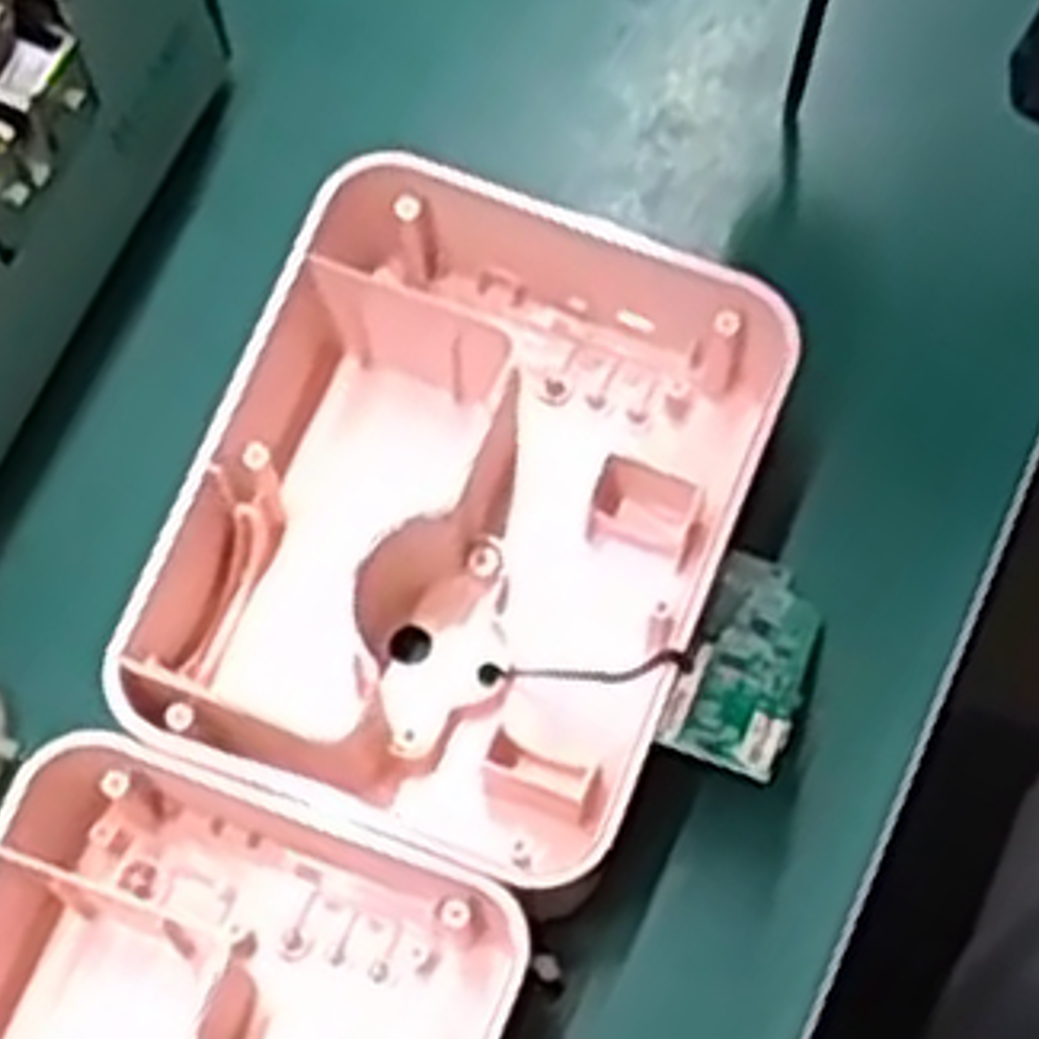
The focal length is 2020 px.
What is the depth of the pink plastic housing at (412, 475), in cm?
39.3
